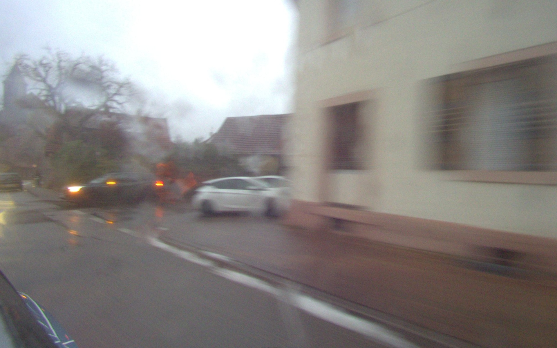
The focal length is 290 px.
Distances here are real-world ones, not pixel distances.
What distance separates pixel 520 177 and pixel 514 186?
15cm

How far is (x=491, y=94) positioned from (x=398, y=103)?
142 cm

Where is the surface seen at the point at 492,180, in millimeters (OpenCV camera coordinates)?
(3243, 109, 4302)

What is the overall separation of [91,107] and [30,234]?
2710cm

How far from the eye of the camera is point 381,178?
573cm

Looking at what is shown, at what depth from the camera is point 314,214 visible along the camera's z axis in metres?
6.99

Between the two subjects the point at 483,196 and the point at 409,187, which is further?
the point at 409,187

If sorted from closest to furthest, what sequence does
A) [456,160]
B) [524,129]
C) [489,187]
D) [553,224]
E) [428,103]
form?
[553,224], [524,129], [489,187], [456,160], [428,103]

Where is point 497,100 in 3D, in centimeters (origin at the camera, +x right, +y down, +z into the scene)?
(343, -108, 444)

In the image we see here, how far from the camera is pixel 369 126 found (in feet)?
19.7

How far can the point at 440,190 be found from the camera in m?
4.88

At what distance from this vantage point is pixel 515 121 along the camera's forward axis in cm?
426

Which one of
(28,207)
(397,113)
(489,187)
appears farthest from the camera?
(28,207)

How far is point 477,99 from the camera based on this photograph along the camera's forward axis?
457 cm

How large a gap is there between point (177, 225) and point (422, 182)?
17.6m

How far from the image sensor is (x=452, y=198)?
4716mm

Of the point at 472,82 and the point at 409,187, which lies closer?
the point at 472,82

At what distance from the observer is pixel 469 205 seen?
4524mm

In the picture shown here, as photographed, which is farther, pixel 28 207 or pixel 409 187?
pixel 28 207

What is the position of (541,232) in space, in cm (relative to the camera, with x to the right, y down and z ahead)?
(357, 77, 387)

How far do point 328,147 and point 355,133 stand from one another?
0.78m

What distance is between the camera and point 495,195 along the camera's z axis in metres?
4.28

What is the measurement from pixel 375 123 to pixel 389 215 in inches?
71.1
